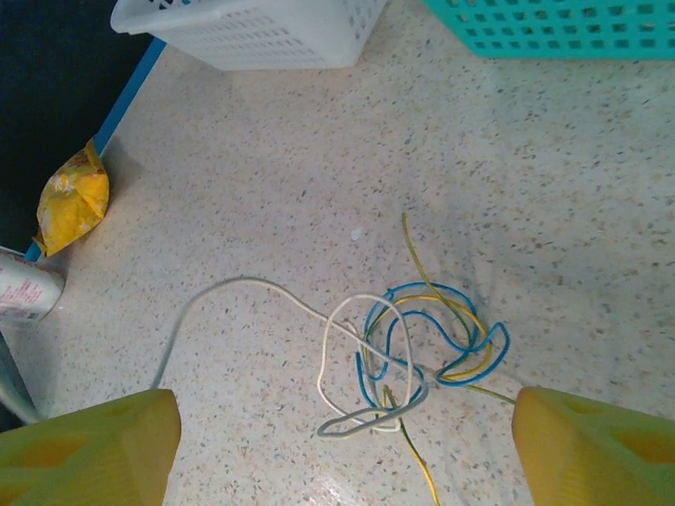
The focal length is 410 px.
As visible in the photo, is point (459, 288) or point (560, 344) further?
point (459, 288)

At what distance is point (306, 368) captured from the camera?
0.829 feet

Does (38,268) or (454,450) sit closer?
(454,450)

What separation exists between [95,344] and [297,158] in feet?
0.865

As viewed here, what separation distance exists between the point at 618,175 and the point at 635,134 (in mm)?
23

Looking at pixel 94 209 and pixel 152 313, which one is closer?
pixel 152 313

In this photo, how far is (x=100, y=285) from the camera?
42.5 centimetres

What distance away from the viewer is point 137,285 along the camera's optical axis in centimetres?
38.7

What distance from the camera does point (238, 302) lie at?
30.5cm

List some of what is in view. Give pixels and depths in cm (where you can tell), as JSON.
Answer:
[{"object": "cables", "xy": [410, 366]}, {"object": "bench", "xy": [317, 158], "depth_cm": 31.5}, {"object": "yellow packet", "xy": [73, 201], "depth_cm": 44.7}]

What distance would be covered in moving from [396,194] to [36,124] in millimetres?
558

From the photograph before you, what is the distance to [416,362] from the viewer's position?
21.7 centimetres

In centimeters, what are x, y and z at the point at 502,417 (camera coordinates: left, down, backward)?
(-7.4, 7.3, -18.6)

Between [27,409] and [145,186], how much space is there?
252 millimetres

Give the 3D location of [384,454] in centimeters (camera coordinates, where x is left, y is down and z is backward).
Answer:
(-2.3, 10.0, -20.8)

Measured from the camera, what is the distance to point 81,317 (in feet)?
1.383

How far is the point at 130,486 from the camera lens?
75 mm

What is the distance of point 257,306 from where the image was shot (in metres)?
0.293
